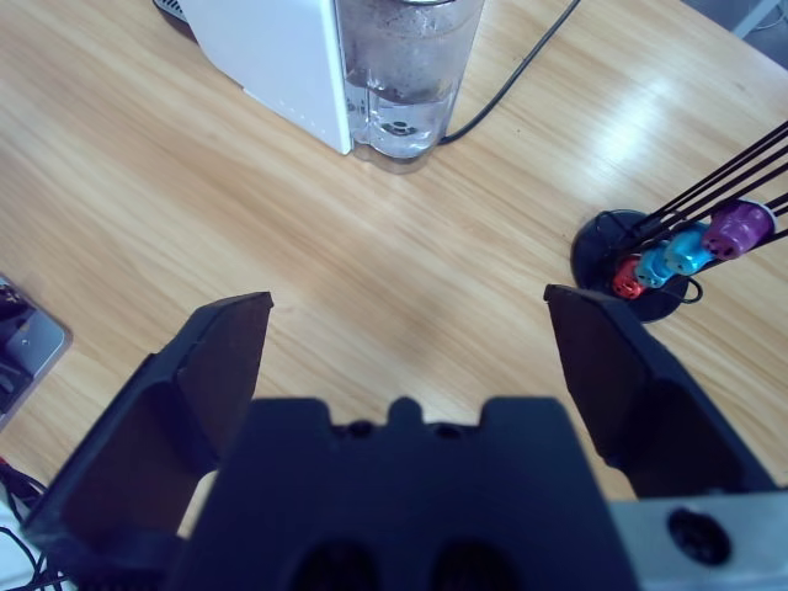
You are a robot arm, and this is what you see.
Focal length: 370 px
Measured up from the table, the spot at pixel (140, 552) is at 25.6 cm.
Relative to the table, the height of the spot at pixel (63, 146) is 0.0 cm.
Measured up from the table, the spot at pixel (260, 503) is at 26.6 cm.
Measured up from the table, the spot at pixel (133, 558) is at 25.7 cm.
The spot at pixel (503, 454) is 26.4 cm above the table.
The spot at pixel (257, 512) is 26.7 cm above the table.
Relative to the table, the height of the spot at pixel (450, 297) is 0.0 cm.
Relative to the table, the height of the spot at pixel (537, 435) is 26.2 cm.
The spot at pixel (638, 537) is 26.9 cm above the table.
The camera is 31.6 cm above the table.
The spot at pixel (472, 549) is 27.0 cm above the table.
